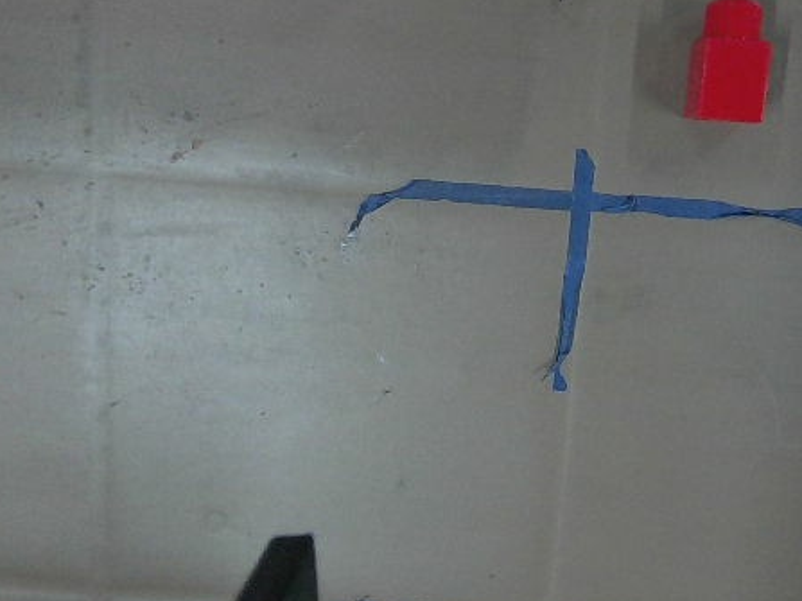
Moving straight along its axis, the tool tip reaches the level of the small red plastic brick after 0.24 m.
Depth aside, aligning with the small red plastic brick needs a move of 0.09 m right and 0.11 m up.
